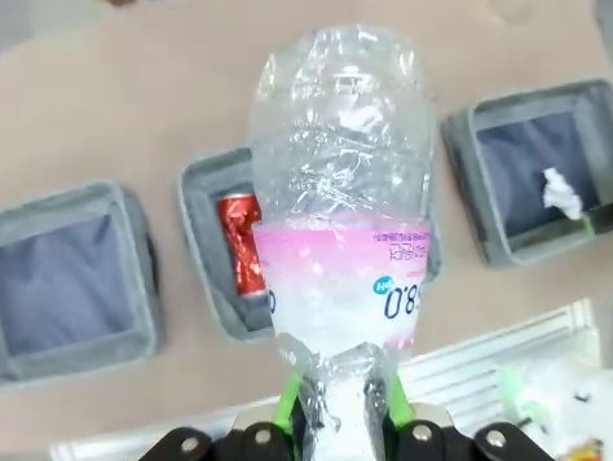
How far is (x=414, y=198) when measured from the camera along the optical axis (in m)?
0.111

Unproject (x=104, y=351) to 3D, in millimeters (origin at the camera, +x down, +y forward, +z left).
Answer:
(158, 571, 271)

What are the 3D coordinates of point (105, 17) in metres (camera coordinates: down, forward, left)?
(-0.320, 0.607, 0.299)

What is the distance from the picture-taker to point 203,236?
576 millimetres

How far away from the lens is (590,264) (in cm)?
65.2

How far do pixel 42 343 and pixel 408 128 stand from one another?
62.7cm

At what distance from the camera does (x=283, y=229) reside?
0.109m

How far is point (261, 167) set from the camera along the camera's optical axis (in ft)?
0.373

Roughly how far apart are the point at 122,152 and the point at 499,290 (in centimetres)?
56.3

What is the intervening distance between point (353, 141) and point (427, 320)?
55.6cm

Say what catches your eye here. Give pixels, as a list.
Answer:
- clear plastic bottle [343, 185]

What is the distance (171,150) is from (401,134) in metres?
0.543

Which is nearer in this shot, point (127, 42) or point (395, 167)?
point (395, 167)

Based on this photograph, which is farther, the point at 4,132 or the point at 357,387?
the point at 4,132

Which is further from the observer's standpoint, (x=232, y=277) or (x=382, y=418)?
(x=232, y=277)

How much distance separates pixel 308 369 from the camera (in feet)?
0.375

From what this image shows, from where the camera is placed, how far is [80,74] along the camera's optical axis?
597mm

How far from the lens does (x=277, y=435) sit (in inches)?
4.02
